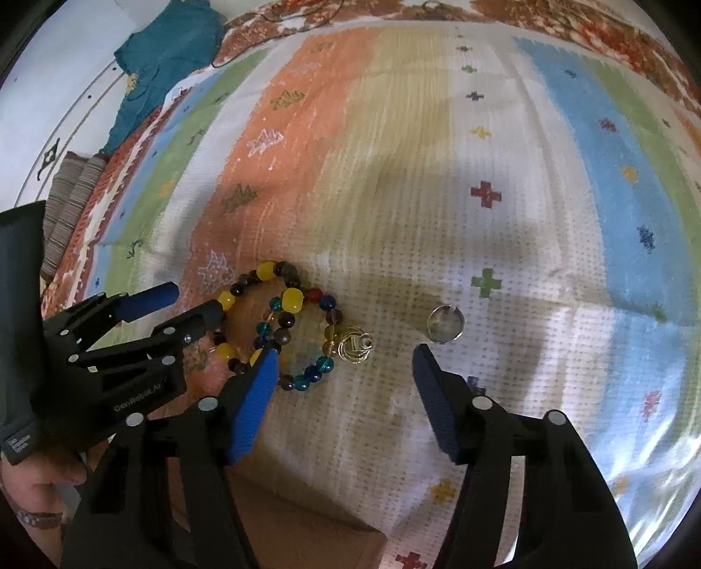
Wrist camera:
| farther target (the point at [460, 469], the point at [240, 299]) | the point at [240, 299] |
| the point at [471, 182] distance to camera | 0.15 m |
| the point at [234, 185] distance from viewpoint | 0.21 m |
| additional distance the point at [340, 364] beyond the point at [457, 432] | 0.08 m |
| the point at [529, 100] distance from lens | 0.16 m |
